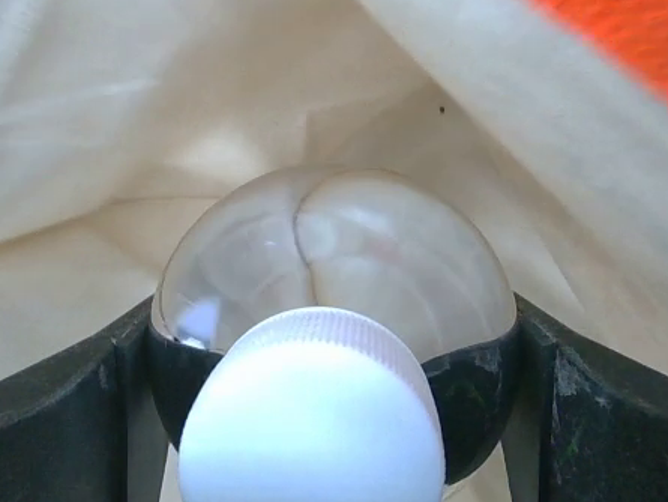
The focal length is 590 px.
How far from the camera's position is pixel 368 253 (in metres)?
0.102

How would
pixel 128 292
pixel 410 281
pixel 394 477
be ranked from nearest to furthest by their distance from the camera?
pixel 394 477 < pixel 410 281 < pixel 128 292

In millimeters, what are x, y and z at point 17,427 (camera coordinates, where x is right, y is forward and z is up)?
(-37, 70, -21)

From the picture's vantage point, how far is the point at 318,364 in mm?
75

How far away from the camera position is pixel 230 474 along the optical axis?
7.6 cm

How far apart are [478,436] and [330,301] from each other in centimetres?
3.7

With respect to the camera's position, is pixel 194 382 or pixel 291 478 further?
pixel 194 382

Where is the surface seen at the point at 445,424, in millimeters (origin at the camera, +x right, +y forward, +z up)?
(19, 104, -30)

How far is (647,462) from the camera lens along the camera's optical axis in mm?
69

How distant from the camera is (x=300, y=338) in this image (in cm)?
7.7

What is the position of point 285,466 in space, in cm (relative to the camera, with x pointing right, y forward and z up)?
(-0.6, 7.5, -2.7)

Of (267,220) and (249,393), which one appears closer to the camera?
(249,393)

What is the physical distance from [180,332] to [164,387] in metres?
0.012

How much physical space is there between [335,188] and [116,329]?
50mm

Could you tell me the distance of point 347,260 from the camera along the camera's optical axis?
0.101m

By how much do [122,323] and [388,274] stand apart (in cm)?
5.4

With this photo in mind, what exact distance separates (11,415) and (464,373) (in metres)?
0.069

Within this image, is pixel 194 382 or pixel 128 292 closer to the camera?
pixel 194 382

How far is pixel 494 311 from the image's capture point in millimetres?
109

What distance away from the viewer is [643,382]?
8.5cm

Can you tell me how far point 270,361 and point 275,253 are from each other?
3.1 centimetres

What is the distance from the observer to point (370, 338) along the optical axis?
80mm

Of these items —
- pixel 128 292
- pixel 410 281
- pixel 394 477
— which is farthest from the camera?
pixel 128 292
